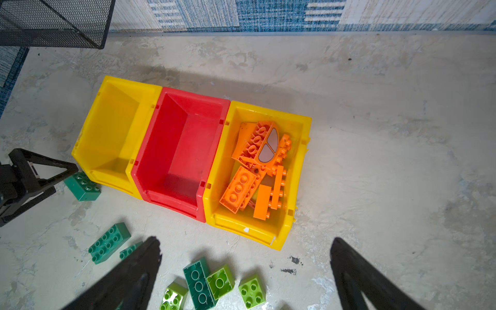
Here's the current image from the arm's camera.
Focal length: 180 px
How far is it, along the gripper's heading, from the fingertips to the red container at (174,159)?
23.8 cm
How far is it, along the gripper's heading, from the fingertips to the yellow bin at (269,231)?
11.6 cm
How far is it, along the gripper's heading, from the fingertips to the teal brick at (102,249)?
14.3 cm
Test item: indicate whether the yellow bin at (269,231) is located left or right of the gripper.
right
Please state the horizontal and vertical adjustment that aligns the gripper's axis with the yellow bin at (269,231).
right 3.8 cm; down 12.2 cm
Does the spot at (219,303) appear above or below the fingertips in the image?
below
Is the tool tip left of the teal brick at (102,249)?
no
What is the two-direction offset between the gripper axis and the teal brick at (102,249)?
left 24.8 cm; down 19.2 cm
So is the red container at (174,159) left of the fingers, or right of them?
left
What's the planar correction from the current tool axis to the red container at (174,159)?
left 13.3 cm; down 7.7 cm
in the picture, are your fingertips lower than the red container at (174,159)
yes
